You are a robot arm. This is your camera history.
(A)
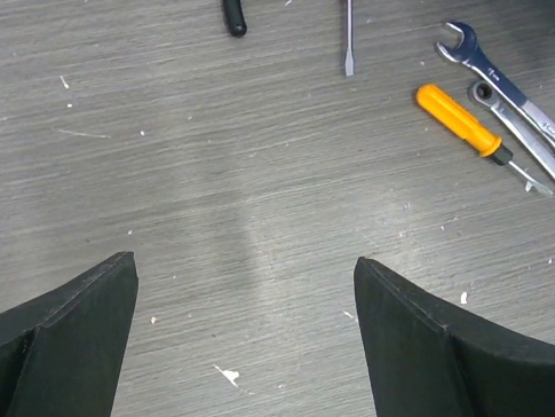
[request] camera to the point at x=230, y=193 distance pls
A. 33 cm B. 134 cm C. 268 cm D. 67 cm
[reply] A
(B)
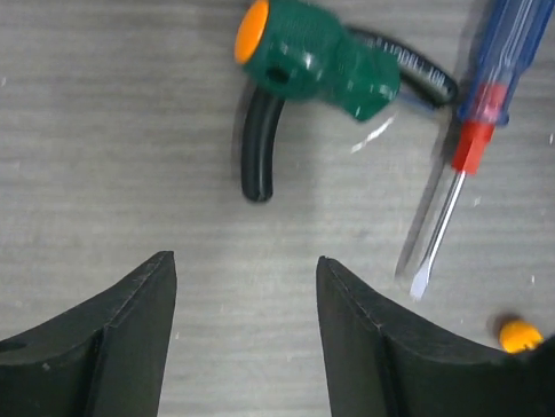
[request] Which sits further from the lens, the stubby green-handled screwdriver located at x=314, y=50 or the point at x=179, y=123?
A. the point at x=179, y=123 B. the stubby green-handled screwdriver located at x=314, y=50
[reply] A
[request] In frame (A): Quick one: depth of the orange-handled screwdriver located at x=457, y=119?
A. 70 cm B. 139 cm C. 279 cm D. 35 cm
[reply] D
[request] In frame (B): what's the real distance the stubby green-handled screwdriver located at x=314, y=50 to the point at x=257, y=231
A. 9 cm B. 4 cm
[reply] A
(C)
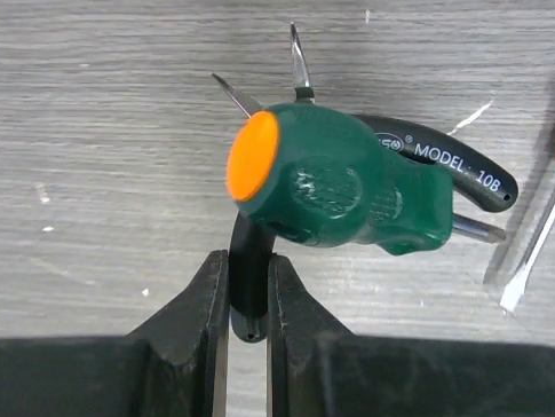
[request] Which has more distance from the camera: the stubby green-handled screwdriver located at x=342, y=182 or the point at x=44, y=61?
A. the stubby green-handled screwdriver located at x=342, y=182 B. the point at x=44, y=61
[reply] B
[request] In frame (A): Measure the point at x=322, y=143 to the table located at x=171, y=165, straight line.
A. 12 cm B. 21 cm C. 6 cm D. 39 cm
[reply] A
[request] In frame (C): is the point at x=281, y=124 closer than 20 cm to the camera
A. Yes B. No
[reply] A
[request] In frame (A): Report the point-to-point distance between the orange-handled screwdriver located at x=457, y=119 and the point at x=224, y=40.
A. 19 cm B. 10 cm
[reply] A
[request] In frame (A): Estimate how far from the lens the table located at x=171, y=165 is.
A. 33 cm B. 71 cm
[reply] A
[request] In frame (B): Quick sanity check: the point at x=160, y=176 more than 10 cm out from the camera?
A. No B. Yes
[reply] B
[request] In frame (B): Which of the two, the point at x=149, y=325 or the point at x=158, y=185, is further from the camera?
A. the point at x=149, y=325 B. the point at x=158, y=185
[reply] B
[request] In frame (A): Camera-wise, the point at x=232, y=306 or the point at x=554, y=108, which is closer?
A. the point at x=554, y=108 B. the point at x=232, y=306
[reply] B
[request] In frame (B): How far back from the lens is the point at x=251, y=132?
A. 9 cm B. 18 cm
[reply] B
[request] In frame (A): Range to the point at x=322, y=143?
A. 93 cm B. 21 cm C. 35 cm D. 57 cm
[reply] C
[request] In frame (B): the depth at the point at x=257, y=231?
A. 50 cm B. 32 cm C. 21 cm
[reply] C
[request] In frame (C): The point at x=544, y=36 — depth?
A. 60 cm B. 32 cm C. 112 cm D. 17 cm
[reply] D
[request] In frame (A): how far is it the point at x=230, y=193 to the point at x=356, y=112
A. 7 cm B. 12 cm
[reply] B
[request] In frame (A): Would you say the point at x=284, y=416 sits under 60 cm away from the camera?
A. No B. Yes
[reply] B
